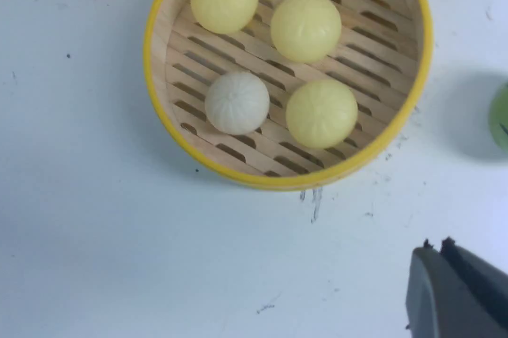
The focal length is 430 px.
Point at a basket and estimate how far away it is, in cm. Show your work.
Position in the image: (379, 59)
Edge pixels: (149, 94), (420, 94)
Apparent span = 420 − 149 = 271 px
True span ≈ 21.2 cm
Depth = focal length × true span / apparent span = 430 × 21.2 / 271 = 33.6 cm
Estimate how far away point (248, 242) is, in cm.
39.6
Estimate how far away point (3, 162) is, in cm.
46.0
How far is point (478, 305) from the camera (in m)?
0.086
